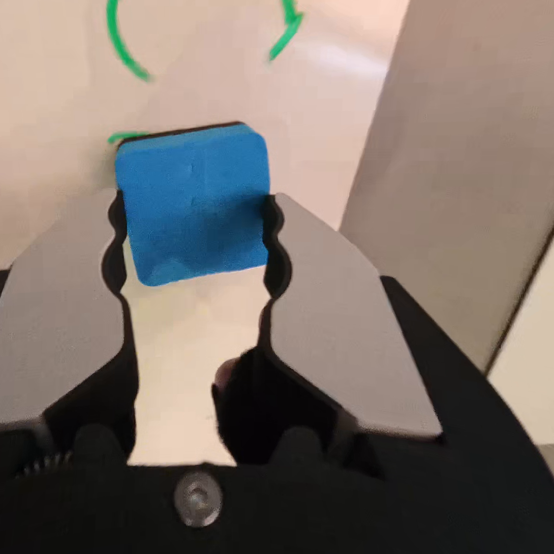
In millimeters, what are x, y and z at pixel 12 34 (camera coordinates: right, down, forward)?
(-83, -76, 102)

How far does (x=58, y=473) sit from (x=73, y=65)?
0.392 feet

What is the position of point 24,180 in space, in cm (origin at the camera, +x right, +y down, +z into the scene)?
(-9.1, -3.4, 12.5)

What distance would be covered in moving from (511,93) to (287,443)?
17.3 cm

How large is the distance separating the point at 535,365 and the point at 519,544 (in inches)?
8.95

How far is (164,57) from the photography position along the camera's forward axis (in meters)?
0.121

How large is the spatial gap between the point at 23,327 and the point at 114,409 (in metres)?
0.024

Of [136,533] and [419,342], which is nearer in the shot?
[136,533]

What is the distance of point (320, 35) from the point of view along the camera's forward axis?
5.34 inches

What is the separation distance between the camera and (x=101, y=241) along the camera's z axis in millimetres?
94

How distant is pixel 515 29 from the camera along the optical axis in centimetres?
15.9

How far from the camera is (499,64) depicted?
0.165m

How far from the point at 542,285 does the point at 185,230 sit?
0.189 metres

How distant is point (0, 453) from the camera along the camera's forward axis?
0.179 feet

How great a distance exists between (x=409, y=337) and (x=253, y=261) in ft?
0.233

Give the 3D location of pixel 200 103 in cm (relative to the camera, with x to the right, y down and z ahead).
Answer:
(-2.7, -6.3, 13.3)

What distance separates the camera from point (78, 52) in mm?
111

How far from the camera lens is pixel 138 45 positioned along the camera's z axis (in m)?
0.117

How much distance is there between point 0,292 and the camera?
0.076m
